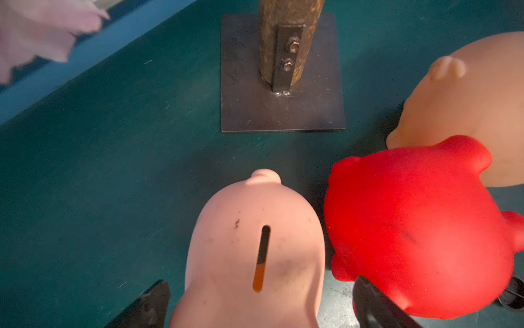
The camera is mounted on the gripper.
[request] Horizontal alignment with the red pig @ <410, 227> requires moving which way, left or right?
A) right
B) left
[reply] A) right
[request] Horizontal alignment with the pink pig @ <226, 255> requires moving which way, left or right?
A) left
B) right
[reply] A) left
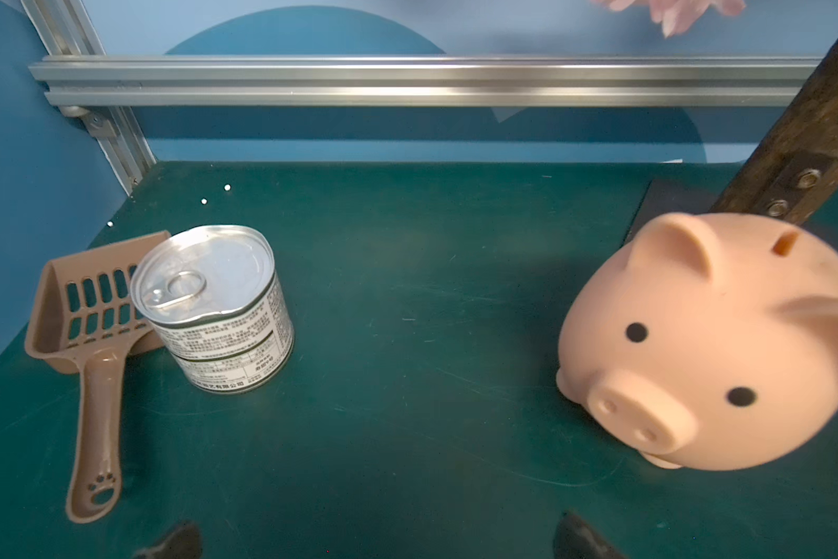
[request] Horizontal alignment with the pink pig @ <726, 353> requires moving which way, left or right?
A) left
B) right
[reply] B) right
[request] Horizontal alignment with the brown slotted scoop @ <94, 353> requires moving which way, left or right?
A) right
B) left
[reply] B) left
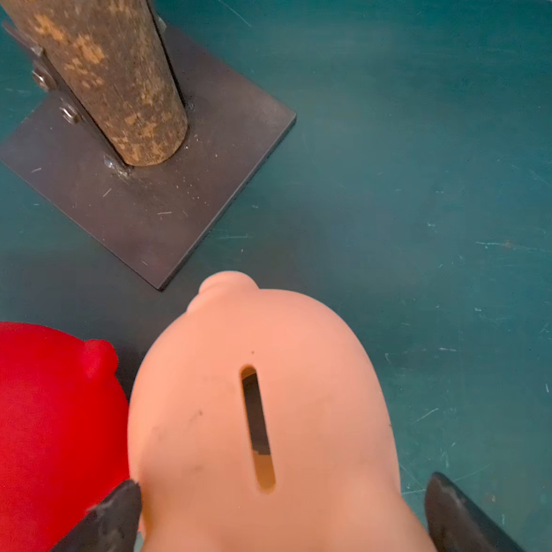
[request] Horizontal alignment with the tree trunk @ <118, 82> requires moving which way, left or right?
A) left
B) right
[reply] A) left
